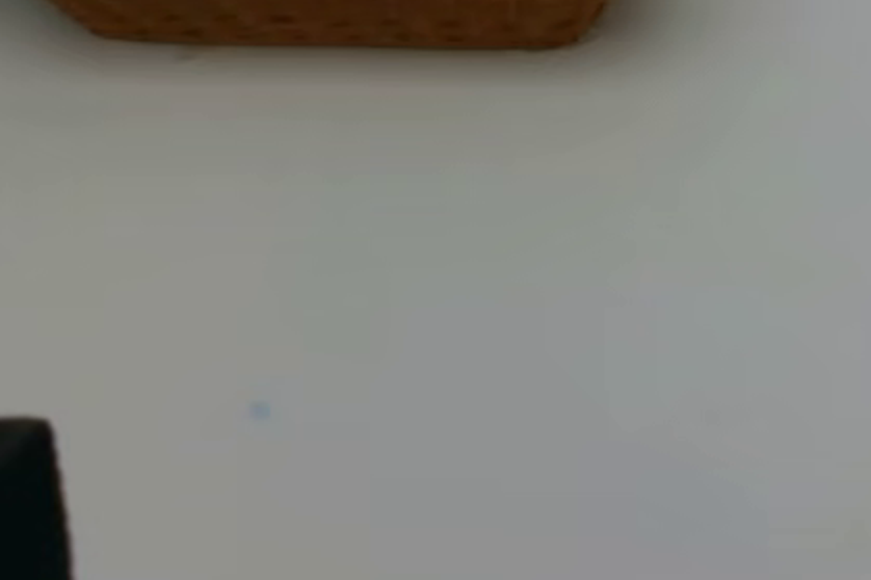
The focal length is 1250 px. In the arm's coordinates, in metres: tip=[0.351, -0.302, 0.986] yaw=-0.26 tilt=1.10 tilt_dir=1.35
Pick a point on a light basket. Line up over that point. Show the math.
Light basket: pixel (319, 17)
Spot straight below the gripper: below the picture
Offset right in the picture ≈ -0.097 m
Offset up in the picture ≈ 0.328 m
Picture right, in the arm's axes = (cos(yaw), sin(yaw)) = (cos(-0.26), sin(-0.26)) = (0.966, -0.257)
Picture up, in the arm's axes = (-sin(yaw), cos(yaw)) = (0.257, 0.966)
Move = offset right * picture right + offset up * picture up = -0.097 * (0.966, -0.257) + 0.328 * (0.257, 0.966) = (-0.009, 0.342) m
Goal = tip + move = (0.351, -0.302) + (-0.009, 0.342) = (0.342, 0.040) m
Distance to move = sqrt((-0.009)^2 + 0.342^2) = 0.342 m
Lined up before moving (within 0.02 m)? 0.342 >= 0.02, so no
